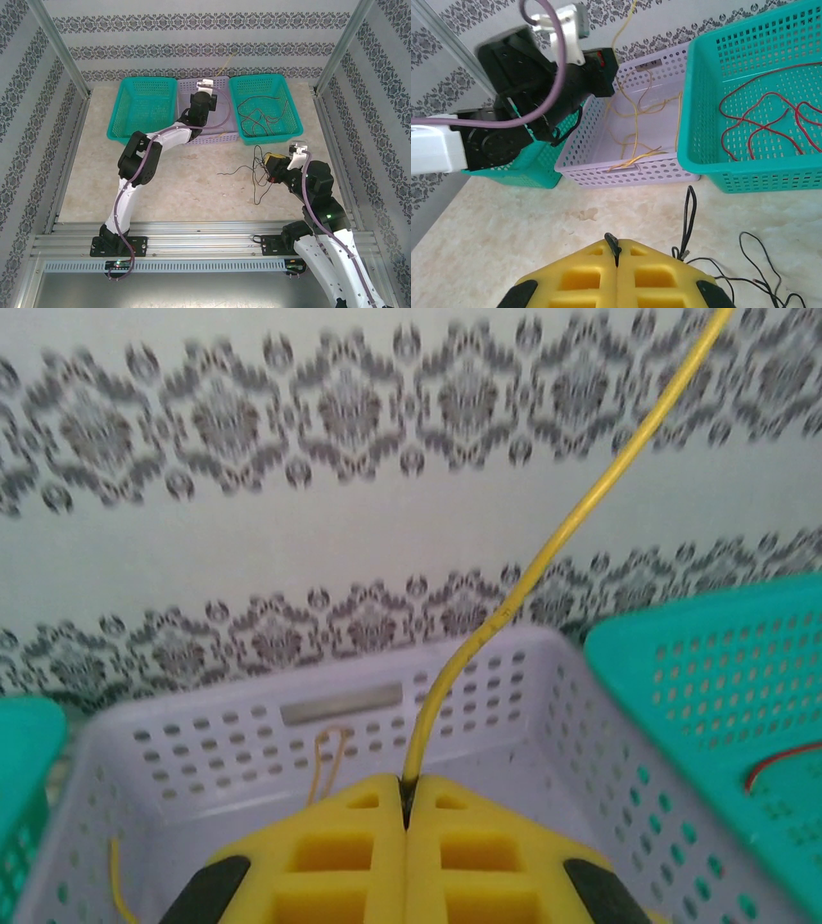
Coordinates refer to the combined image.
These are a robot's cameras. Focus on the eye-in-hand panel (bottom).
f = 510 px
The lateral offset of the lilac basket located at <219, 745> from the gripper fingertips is 0.101 m left.
